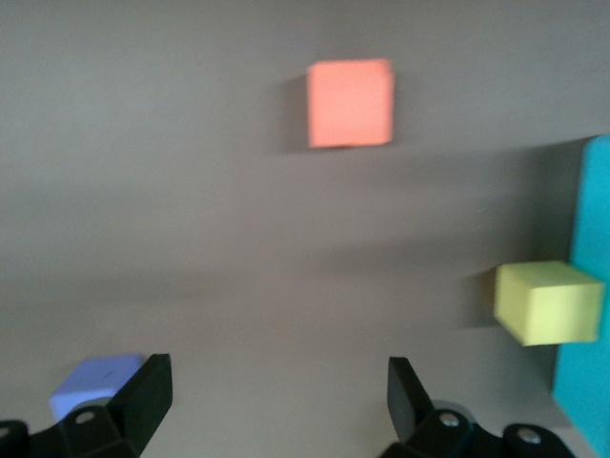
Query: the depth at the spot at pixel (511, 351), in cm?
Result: 41.5 cm.
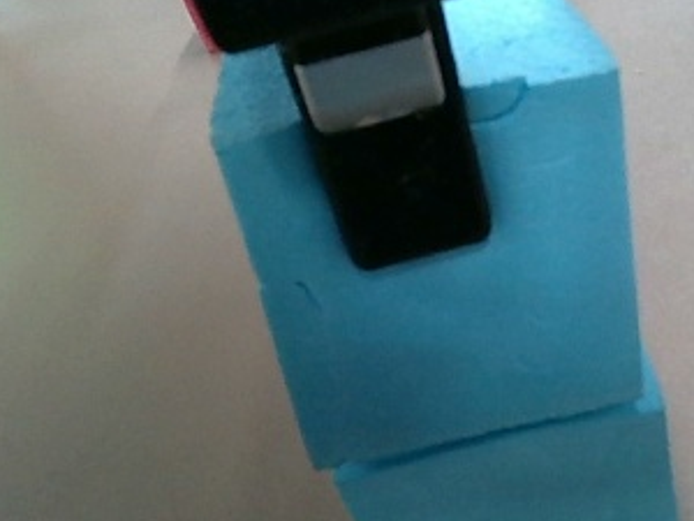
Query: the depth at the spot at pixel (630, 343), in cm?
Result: 15.0 cm.
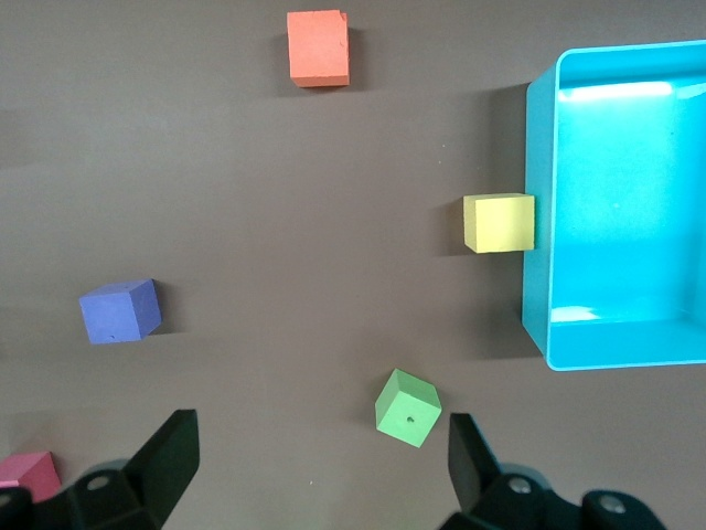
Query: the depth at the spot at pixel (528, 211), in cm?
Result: 46.2 cm.
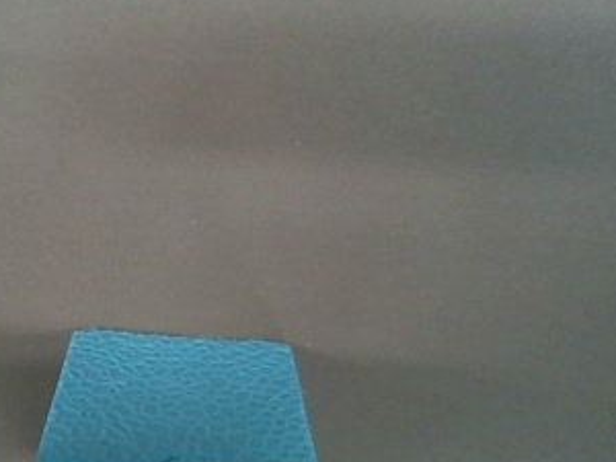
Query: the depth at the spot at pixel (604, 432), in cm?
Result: 24.3 cm.
